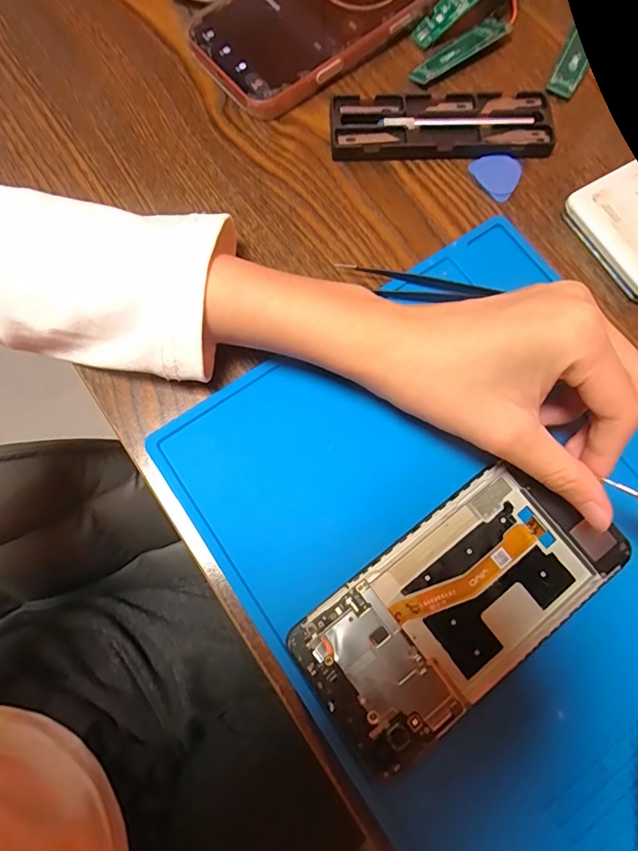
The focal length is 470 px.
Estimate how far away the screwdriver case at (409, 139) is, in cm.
27.4
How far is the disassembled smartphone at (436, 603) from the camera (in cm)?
20.8
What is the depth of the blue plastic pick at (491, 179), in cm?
27.2
